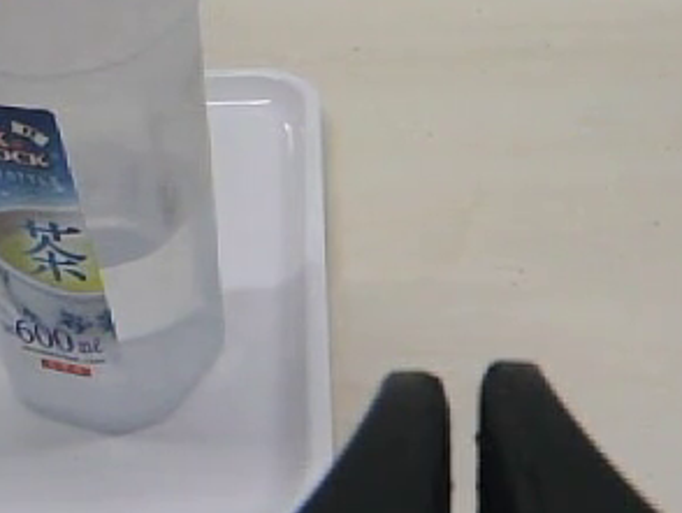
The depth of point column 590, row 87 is 520 mm.
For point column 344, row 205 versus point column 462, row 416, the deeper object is point column 344, row 205.
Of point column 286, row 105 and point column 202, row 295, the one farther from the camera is point column 286, row 105.
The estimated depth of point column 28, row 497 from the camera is 347 mm.
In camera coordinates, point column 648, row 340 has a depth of 387 mm.
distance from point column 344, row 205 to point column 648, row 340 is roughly 132 mm
